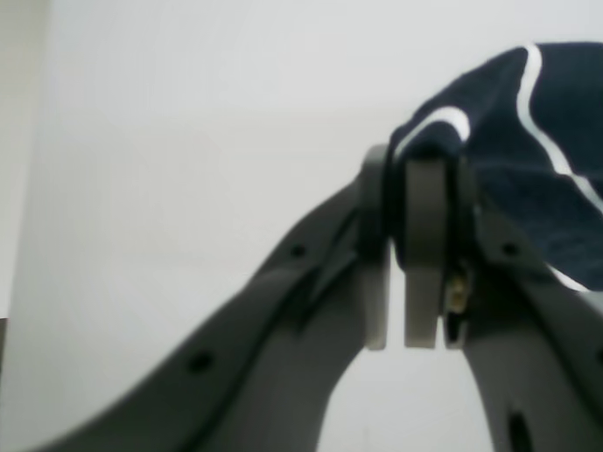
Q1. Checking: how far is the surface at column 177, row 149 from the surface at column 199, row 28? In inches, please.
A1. 2.9

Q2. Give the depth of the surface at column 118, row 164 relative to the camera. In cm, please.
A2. 29.5

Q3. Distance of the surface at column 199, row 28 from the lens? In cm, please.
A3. 28.8

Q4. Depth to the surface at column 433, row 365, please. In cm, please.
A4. 21.6

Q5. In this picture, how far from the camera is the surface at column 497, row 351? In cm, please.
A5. 8.1

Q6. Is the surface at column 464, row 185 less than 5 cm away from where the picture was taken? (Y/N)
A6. N

